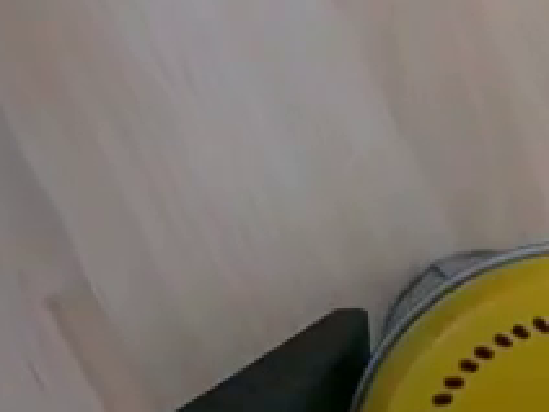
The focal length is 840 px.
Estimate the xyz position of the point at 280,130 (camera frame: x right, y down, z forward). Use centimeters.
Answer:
(0.3, -1.7, 19.7)

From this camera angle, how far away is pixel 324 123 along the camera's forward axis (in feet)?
0.644

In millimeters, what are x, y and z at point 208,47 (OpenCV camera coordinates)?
(-14, -36, 201)

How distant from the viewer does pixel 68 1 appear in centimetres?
20.5

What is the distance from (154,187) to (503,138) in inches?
3.15

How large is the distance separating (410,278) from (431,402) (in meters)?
0.114

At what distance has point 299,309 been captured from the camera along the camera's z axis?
19.3 cm

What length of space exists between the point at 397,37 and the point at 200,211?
0.060m

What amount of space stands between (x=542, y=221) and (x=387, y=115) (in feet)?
0.145

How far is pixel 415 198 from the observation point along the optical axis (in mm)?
192

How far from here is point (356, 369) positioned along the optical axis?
95 mm

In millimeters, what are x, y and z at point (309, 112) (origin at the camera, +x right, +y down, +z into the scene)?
(9, -21, 197)

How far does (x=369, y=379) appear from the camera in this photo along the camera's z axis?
85 millimetres

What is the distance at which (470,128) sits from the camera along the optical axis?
19.3 cm

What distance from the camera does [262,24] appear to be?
0.656ft

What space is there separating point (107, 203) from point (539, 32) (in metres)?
0.107

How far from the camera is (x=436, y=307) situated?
0.082m
